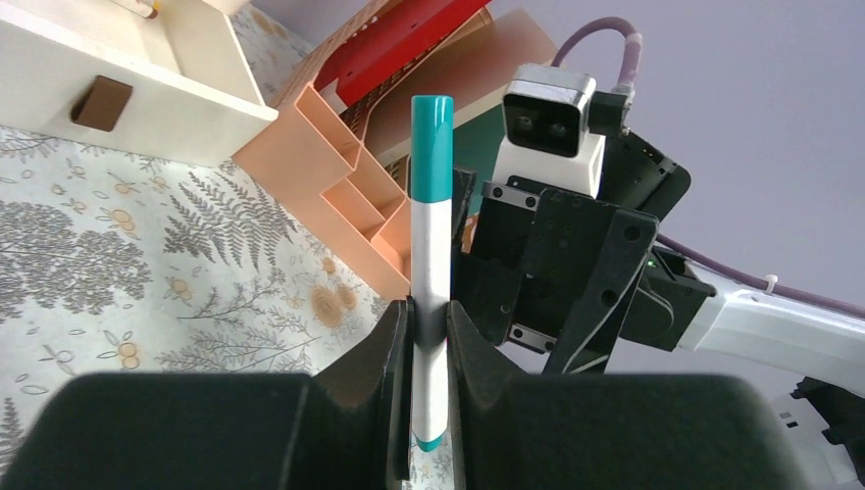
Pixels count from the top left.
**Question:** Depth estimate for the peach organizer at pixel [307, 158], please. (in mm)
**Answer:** About 425mm.

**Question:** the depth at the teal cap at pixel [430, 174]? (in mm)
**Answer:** About 127mm.

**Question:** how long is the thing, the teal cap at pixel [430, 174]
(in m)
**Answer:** About 0.030m.

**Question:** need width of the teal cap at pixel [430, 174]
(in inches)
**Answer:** About 0.5in.

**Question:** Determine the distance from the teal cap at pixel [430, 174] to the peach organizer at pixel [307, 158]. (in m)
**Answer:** About 0.329m.

